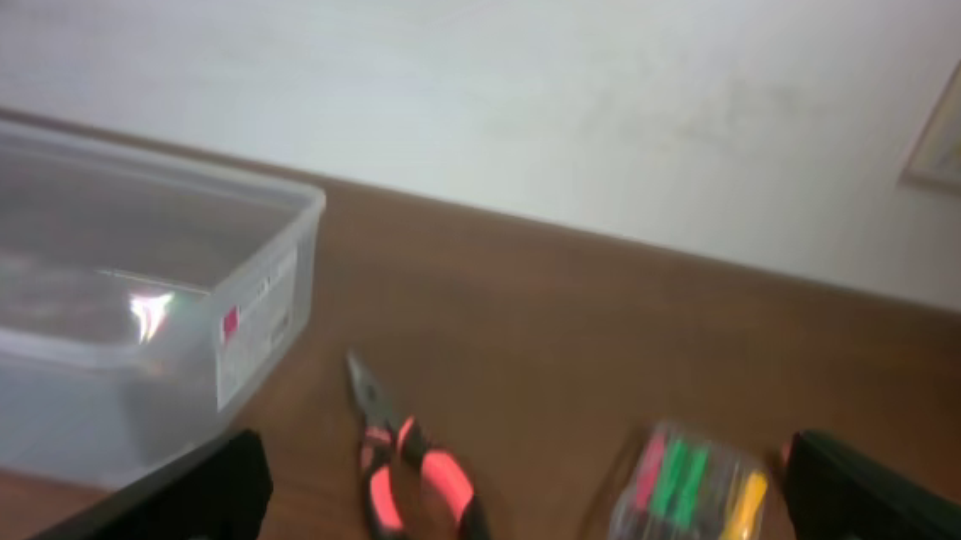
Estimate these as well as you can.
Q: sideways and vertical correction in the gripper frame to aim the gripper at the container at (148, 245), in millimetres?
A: 272 millimetres to the left; 87 millimetres down
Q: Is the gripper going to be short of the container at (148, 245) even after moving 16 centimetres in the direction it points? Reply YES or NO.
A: YES
